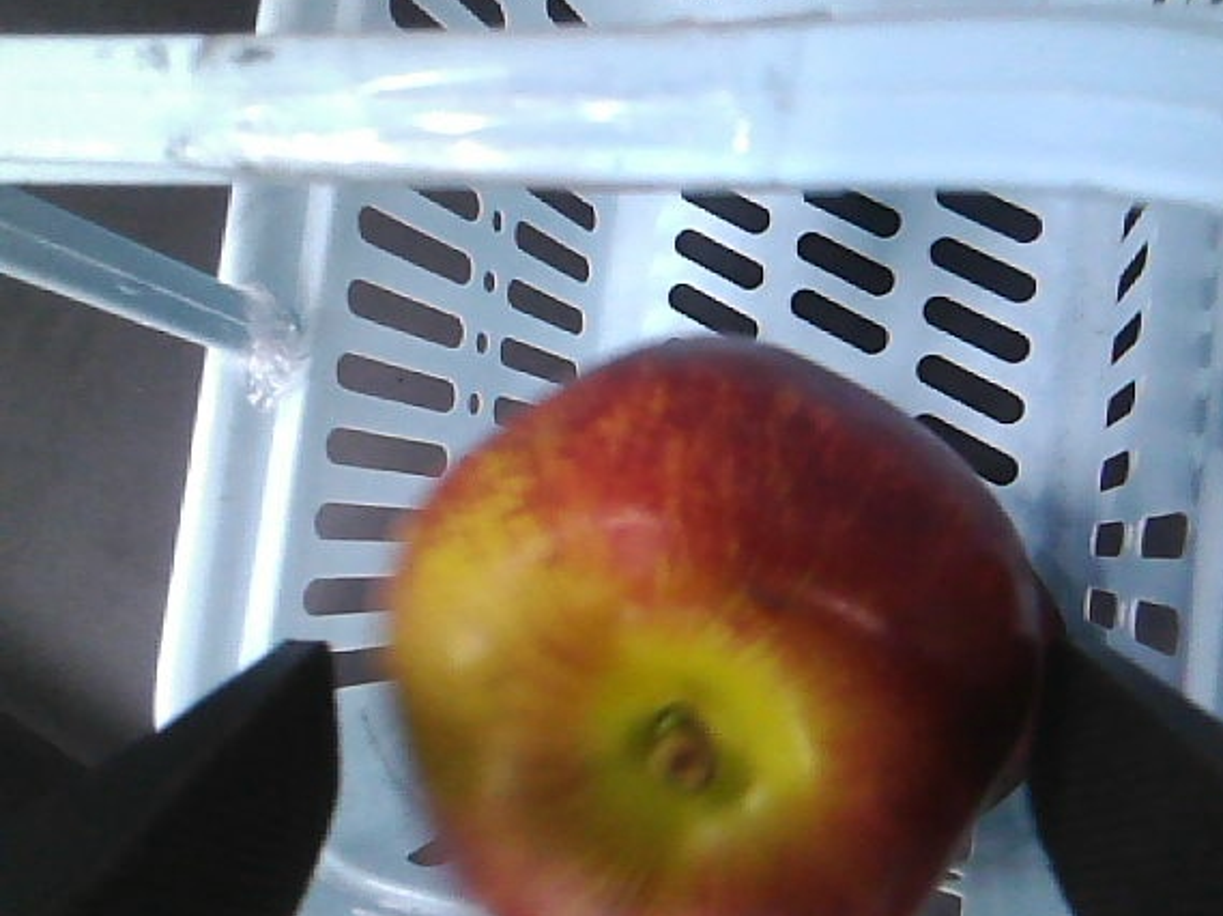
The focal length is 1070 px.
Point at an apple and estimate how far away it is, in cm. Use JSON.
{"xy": [721, 667], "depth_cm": 10.9}
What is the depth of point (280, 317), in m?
0.217
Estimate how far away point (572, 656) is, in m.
0.109
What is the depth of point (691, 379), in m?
0.114
